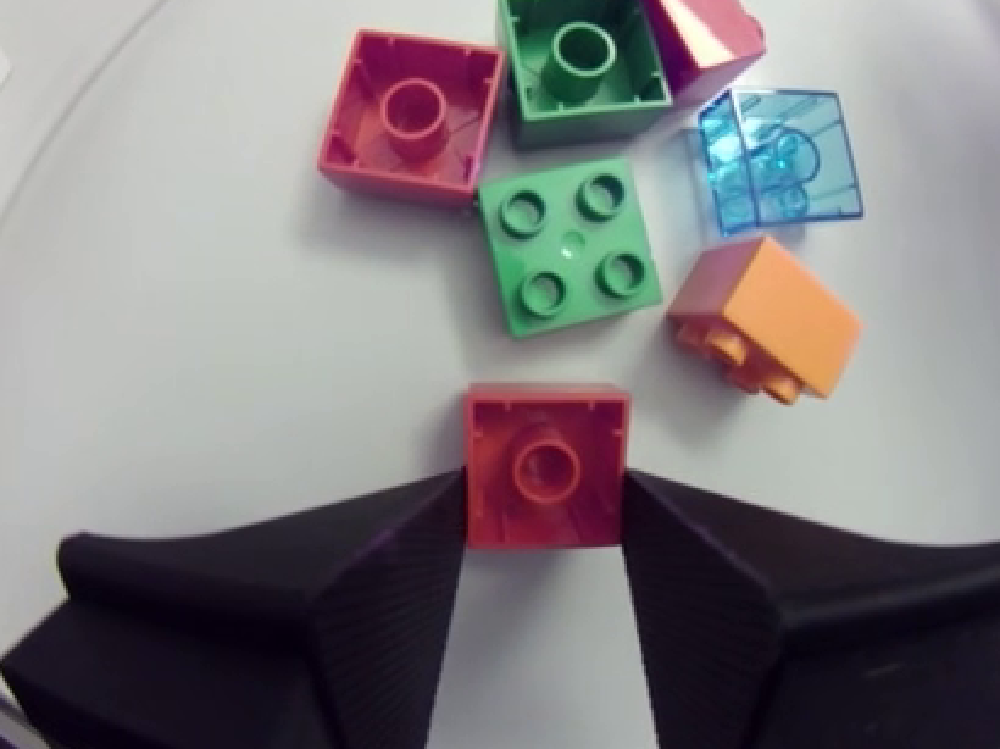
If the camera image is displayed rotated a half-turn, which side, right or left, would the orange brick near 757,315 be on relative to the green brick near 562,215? left
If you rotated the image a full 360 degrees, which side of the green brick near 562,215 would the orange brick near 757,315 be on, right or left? right
